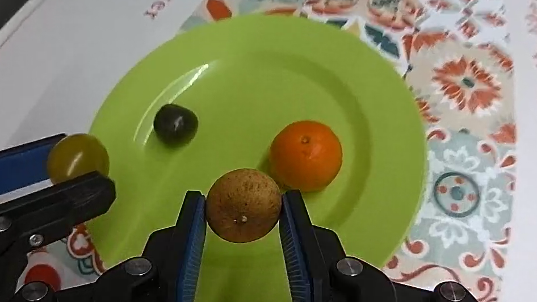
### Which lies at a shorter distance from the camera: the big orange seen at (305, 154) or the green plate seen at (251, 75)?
Looks like the big orange.

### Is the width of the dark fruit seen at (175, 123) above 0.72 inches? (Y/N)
Y

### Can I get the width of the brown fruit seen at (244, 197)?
Roughly 1.0 inches.

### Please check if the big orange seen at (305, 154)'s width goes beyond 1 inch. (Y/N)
Y

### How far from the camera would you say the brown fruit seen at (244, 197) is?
The camera is 4.3 inches from the brown fruit seen at (244, 197).

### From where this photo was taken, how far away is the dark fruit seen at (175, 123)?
Estimated at 8.6 inches.

